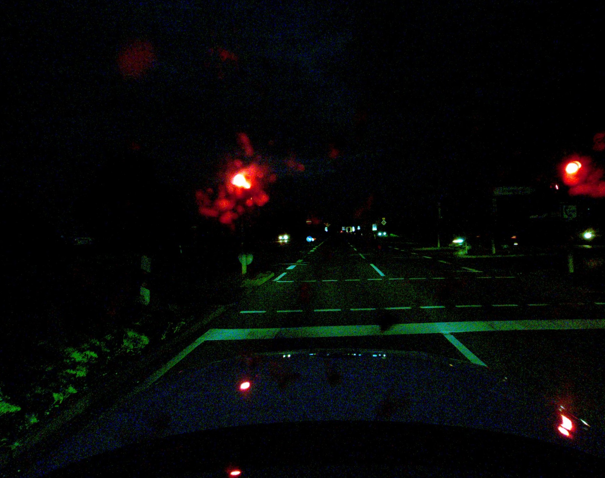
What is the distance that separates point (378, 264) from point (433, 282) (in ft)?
16.8

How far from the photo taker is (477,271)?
11.0 meters

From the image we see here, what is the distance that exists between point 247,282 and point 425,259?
33.5ft

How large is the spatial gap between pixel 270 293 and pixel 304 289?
35.4 inches

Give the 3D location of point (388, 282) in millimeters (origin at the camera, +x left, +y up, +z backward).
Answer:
(-2517, -1265, -9035)

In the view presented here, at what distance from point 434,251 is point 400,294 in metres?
15.6

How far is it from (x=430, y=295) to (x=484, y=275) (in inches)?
163

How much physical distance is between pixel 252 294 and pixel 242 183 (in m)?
4.28

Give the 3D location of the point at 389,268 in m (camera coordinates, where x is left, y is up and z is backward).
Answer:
(-3.50, -1.18, -12.42)

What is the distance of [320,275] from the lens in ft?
36.2

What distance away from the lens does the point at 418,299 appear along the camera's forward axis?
22.1 feet

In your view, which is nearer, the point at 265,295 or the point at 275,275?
the point at 265,295

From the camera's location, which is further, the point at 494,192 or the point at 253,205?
the point at 494,192

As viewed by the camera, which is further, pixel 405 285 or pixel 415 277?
pixel 415 277

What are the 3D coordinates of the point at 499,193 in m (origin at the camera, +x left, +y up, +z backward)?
(-10.98, 2.50, -16.61)

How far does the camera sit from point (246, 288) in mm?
8914

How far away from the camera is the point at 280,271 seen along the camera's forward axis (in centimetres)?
1256

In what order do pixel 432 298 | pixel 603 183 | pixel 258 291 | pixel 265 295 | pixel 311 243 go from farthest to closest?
pixel 311 243
pixel 603 183
pixel 258 291
pixel 265 295
pixel 432 298

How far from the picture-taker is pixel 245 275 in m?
10.7

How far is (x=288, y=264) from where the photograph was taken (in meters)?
15.4

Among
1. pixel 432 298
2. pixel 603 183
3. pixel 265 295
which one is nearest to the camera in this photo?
pixel 432 298

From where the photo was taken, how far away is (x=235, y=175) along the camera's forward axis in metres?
10.8

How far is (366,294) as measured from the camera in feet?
24.4
